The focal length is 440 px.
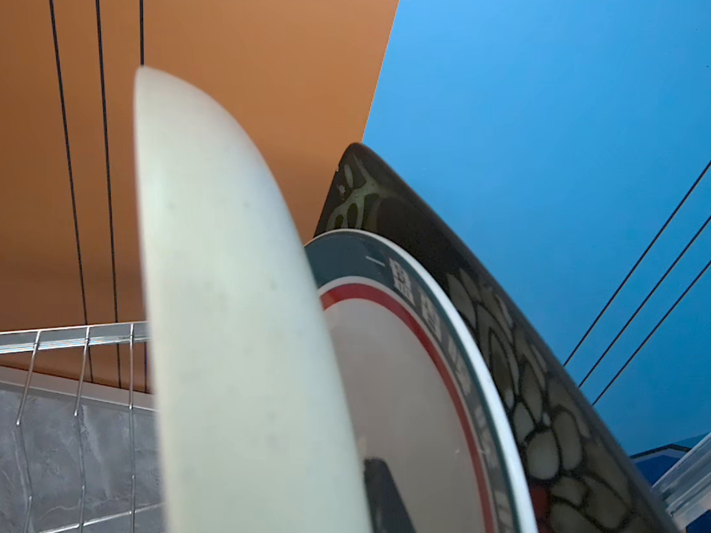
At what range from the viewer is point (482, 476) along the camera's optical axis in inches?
4.69

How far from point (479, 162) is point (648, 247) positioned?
21.2cm

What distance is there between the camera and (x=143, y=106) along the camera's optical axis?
3.37 inches

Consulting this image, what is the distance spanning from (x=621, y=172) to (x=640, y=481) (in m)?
0.407

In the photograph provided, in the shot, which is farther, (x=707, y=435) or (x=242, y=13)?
(x=707, y=435)

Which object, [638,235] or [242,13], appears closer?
[242,13]

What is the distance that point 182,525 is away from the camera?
58 millimetres

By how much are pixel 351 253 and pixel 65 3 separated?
341 mm

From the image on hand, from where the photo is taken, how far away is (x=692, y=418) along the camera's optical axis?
2.089ft

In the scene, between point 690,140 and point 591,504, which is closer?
point 591,504

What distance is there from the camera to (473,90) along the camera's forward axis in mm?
376

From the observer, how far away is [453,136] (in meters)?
0.400

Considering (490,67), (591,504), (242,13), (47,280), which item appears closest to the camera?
(591,504)

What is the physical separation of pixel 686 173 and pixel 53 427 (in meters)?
0.729

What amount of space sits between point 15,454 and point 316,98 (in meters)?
0.497

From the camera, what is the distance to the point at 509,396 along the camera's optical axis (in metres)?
0.129

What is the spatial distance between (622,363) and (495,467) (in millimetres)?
557

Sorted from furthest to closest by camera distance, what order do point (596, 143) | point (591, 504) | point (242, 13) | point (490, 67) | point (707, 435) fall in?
point (707, 435) > point (596, 143) > point (490, 67) > point (242, 13) > point (591, 504)

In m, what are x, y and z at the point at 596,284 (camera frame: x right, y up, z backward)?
(0.266, -0.017, -0.504)

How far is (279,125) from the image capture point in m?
0.390

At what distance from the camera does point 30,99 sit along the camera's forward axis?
37.3 cm

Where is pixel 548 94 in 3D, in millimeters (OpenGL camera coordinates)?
(166, 141, -378)

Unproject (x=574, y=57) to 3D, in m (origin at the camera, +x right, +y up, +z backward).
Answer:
(0.181, 0.164, -0.362)
